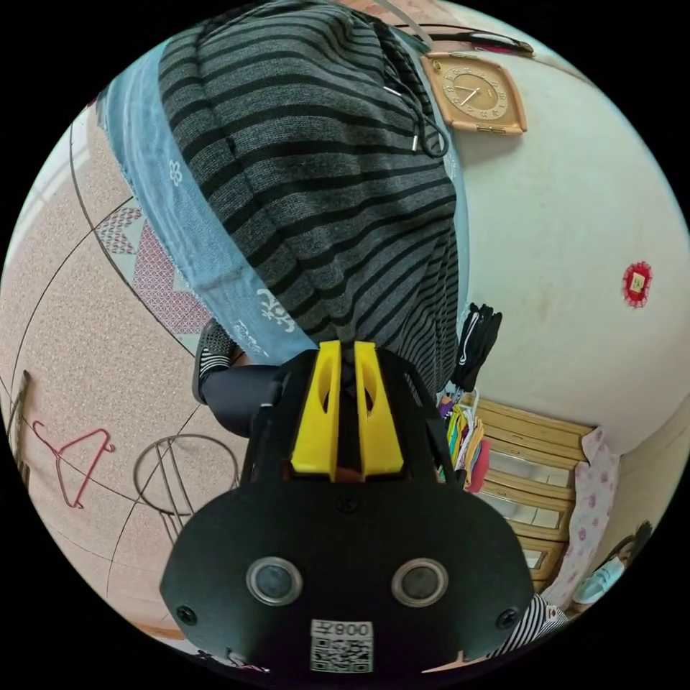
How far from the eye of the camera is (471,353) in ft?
3.141

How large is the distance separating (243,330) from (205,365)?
0.406 m

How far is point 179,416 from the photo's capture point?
0.591m

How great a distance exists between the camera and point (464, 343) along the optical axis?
1001 millimetres

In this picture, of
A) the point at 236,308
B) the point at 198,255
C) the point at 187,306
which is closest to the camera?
the point at 198,255

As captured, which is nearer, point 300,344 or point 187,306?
point 300,344

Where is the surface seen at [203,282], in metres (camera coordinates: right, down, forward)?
(-0.198, -0.096, 0.228)

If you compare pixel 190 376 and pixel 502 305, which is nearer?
pixel 190 376

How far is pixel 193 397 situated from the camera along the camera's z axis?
631mm

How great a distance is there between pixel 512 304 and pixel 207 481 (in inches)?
79.48

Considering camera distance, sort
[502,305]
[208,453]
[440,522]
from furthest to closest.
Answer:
[502,305] > [208,453] > [440,522]

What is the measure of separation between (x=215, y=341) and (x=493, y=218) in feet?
4.500

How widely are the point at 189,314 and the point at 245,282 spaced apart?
1.883 feet

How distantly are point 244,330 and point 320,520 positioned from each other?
320 millimetres

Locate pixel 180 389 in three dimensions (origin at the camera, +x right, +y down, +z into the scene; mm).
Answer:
(-607, 138, 585)

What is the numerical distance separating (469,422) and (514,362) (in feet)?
2.619

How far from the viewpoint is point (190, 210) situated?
130 millimetres

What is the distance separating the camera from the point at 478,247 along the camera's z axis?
0.910 metres

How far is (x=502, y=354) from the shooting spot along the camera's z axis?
1379mm

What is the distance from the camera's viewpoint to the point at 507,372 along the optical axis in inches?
58.29

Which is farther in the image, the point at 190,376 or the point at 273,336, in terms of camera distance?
the point at 190,376

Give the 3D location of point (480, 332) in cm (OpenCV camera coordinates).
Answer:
(75.5, -10.7, 98.8)

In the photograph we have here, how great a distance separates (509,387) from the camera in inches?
61.91
